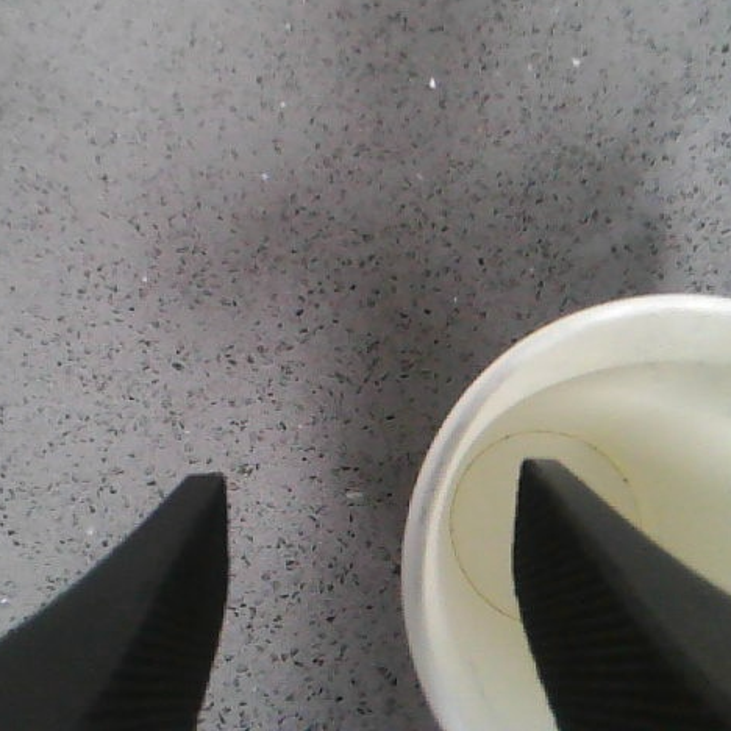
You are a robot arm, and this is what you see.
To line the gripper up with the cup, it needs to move eight centimetres right.
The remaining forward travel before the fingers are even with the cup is four centimetres.
